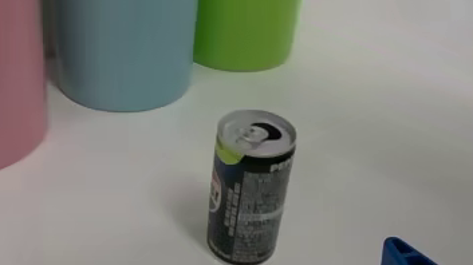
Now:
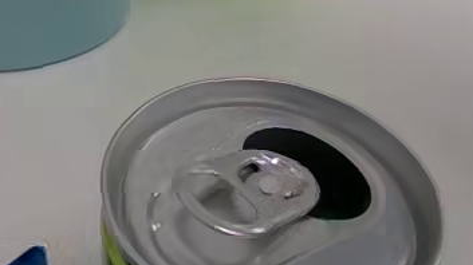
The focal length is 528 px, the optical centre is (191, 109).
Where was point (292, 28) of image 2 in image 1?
[284, 89]
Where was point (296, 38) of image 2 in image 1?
[286, 94]
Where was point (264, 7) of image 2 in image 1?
[268, 76]
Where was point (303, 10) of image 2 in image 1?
[291, 78]
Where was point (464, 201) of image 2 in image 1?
[358, 169]
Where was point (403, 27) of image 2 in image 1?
[349, 87]
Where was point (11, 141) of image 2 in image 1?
[145, 144]
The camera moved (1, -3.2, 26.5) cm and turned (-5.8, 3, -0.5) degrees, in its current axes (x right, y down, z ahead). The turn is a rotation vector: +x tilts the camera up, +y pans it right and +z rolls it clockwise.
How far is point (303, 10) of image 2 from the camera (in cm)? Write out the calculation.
In image 1: (291, 78)
Lens distortion: small
With the camera's turn undone = (291, 78) rotated by (5.8, -3, 0.5) degrees = (264, 25)
Shift in x = 264 - 303 = -39 px
Pixels from centre = 264 - 191 = 73 px
Depth = (focal length * move right - pixels from centre * move ahead) / shift = (528 * 1 - 73 * 26.5) / (-39) = (528 - 1934.5) / (-39) = -1406.5 / (-39) = 36.1 cm
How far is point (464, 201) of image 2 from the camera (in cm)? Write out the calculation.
In image 1: (358, 169)
Lens distortion: small
With the camera's turn undone = (358, 169) rotated by (5.8, -3, 0.5) degrees = (327, 116)
Shift in x = 327 - 464 = -137 px
Pixels from centre = 327 - 191 = 136 px
Depth = (focal length * move right - pixels from centre * move ahead) / shift = (528 * 1 - 136 * 26.5) / (-137) = (528 - 3604) / (-137) = -3076 / (-137) = 22.5 cm
